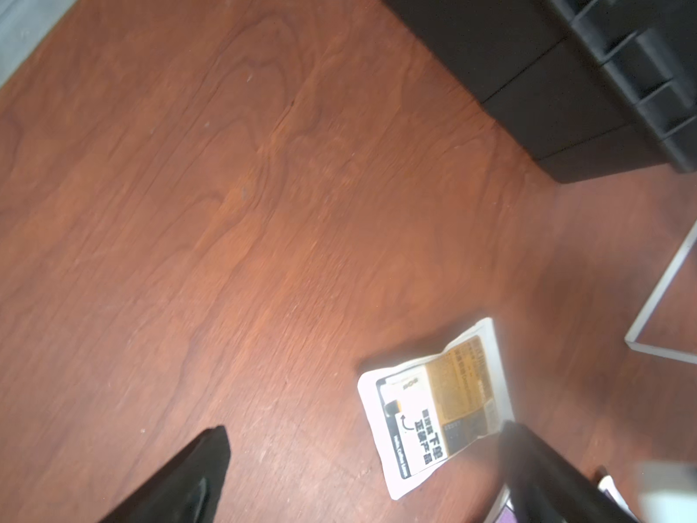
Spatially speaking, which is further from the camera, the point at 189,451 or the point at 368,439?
the point at 368,439

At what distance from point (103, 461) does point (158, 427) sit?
33mm

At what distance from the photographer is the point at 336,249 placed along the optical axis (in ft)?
0.715

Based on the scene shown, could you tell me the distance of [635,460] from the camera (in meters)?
0.286

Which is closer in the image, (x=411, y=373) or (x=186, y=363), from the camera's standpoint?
(x=186, y=363)

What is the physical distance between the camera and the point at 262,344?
206mm

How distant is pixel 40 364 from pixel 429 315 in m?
0.250

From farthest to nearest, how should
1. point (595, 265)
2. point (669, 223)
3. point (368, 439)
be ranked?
1. point (669, 223)
2. point (595, 265)
3. point (368, 439)

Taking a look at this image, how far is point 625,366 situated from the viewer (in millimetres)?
283

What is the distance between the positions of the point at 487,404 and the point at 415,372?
7.3 centimetres

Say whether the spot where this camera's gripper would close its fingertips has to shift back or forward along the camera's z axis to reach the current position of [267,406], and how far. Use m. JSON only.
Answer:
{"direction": "forward", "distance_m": 0.113}

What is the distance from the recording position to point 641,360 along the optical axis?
0.288 meters

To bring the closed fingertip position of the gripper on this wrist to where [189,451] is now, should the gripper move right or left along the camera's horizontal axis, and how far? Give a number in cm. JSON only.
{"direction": "left", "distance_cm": 4.6}

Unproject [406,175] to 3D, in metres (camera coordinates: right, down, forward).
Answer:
(0.046, -0.063, 0.230)

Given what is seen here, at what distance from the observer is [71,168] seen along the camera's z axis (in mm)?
186

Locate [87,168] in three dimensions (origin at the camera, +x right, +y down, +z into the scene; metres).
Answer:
(-0.155, -0.052, 0.187)

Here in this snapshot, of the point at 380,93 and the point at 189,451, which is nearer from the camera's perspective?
the point at 189,451

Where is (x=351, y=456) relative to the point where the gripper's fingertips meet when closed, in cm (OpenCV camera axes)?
(-0.3, 8.6, 12.5)

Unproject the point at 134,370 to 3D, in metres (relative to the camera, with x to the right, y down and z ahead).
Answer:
(-0.132, 0.064, 0.190)

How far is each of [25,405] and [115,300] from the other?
0.071 metres

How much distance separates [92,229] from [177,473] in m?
0.177

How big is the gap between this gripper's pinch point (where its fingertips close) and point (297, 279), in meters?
0.132

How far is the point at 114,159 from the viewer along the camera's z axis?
0.190m

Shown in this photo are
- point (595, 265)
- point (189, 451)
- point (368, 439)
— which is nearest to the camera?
point (189, 451)

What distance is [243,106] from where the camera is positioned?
0.674ft

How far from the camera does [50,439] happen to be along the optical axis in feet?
0.592

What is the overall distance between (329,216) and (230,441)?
153 mm
